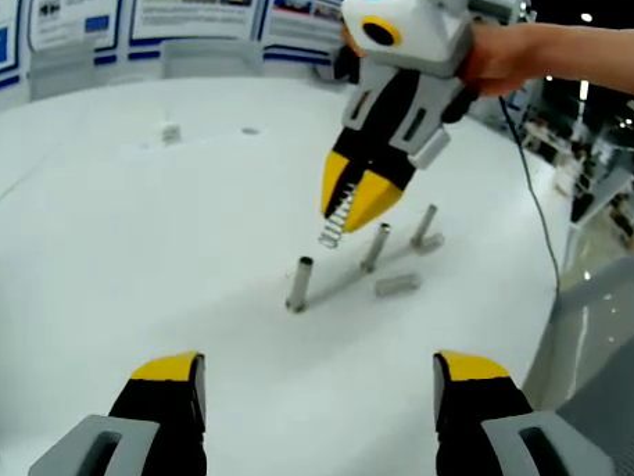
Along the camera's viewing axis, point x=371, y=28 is 0.14 m out.
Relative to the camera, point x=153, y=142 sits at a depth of 0.44 m.
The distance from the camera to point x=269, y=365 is 0.21 m.
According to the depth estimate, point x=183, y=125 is 0.52 m from the camera.
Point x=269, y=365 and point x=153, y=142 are 0.43 m apart.
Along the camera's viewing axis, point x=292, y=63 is 2.26 m out.
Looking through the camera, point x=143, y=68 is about 1.54 m away.
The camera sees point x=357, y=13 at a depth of 0.14 m.
